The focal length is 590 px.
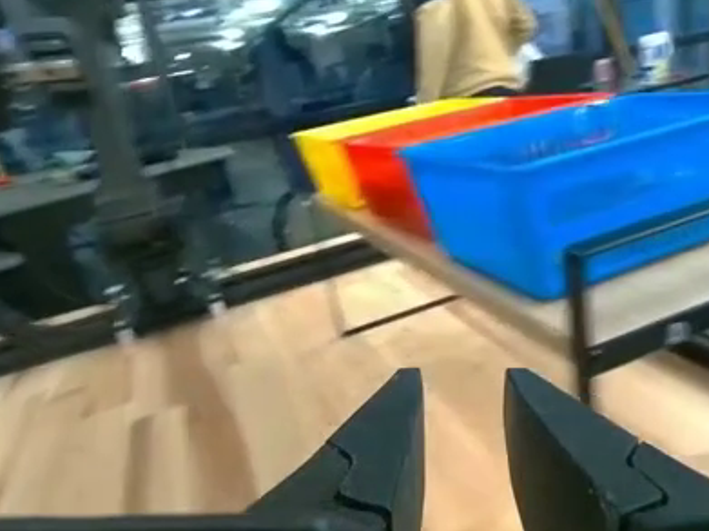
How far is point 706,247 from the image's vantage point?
0.236 metres

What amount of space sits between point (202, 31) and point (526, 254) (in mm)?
3678

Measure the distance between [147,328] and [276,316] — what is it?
168mm

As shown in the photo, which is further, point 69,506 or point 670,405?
point 69,506

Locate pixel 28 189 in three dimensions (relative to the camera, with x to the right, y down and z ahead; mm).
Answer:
(-627, -146, 1221)

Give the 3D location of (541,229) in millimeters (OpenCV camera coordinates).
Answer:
(67, -13, 207)

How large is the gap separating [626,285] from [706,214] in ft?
0.130

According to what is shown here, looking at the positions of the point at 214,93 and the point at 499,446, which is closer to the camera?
the point at 499,446

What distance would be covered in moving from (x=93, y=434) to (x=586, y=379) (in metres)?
0.460

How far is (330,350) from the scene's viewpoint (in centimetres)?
57.5

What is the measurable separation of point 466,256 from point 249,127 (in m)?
3.523

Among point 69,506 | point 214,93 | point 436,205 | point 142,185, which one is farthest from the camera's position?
point 214,93

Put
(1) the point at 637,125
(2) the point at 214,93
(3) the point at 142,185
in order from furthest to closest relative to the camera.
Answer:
(2) the point at 214,93, (3) the point at 142,185, (1) the point at 637,125

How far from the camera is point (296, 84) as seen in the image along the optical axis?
3.620m

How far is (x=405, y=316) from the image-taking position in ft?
2.005

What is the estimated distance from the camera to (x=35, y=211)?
1090 mm

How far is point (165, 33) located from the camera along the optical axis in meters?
3.510

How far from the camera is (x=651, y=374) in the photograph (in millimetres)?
406

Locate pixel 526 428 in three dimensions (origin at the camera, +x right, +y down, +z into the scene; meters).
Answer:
(0.026, 0.025, 0.086)

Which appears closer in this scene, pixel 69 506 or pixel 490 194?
pixel 490 194

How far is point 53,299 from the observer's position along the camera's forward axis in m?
1.093

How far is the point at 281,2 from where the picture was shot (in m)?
3.520

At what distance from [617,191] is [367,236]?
214 millimetres
